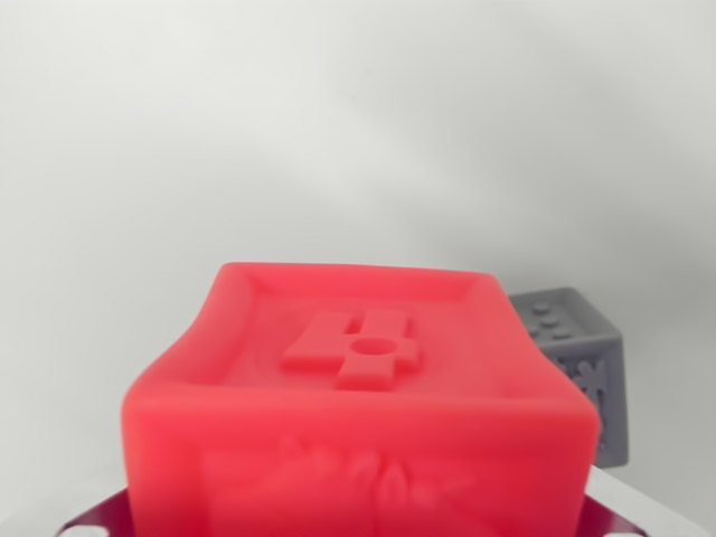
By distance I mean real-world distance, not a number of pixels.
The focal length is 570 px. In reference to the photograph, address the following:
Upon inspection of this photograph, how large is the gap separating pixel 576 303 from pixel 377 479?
181mm

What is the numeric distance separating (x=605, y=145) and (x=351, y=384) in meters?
0.194

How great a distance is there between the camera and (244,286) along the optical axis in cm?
10.1

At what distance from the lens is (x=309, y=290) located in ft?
0.340

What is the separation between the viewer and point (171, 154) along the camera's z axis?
0.755ft

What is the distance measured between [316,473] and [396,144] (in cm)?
17.7

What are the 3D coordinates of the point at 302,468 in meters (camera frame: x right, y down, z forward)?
(-0.008, 0.024, 0.070)

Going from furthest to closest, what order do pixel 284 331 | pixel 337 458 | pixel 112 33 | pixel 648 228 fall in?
pixel 648 228
pixel 112 33
pixel 284 331
pixel 337 458

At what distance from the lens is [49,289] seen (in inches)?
9.69

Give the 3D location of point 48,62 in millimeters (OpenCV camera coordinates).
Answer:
(-123, -80, 220)

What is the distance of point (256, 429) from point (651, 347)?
0.233 meters

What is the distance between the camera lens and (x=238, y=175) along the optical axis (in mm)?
232

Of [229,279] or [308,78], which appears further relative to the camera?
[308,78]

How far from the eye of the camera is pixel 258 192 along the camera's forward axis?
23.5 cm

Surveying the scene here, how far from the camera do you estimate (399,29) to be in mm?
217

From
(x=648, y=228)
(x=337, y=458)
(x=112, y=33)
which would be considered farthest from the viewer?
(x=648, y=228)

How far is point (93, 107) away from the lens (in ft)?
0.738

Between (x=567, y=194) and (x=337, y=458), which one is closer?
(x=337, y=458)

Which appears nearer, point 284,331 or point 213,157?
point 284,331

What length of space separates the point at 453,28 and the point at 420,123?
0.037 meters

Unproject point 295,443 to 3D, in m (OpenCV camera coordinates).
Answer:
(-0.009, 0.021, 0.069)

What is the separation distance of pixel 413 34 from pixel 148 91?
10.5 centimetres

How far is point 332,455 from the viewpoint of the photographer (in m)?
0.069
